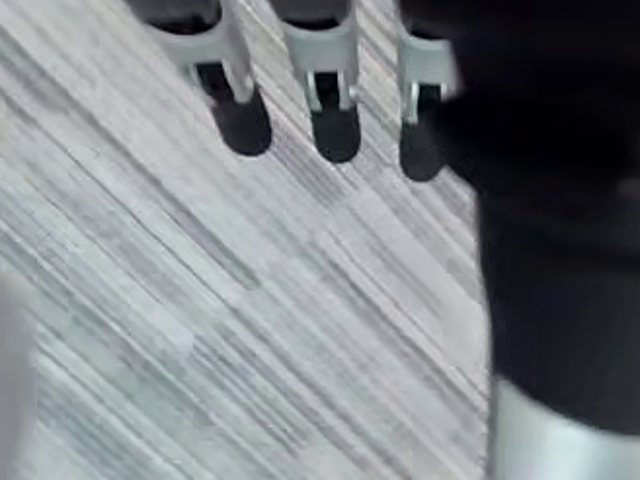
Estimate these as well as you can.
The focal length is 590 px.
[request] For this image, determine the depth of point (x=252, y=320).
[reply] Roughly 55.8 centimetres
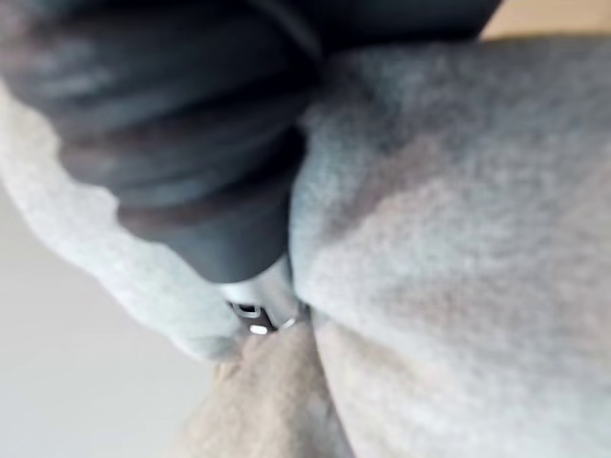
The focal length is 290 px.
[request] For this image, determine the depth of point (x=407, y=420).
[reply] Roughly 6.6 centimetres
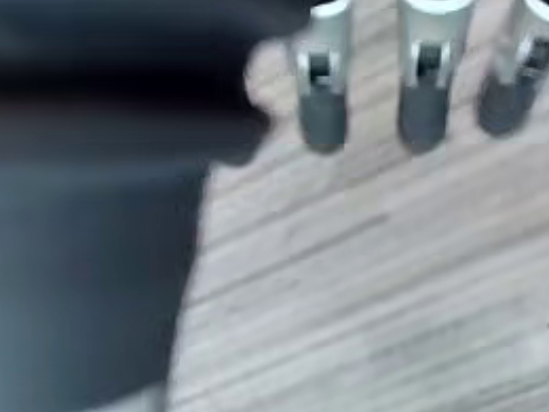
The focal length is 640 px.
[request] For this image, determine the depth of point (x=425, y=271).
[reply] Roughly 53.9 centimetres
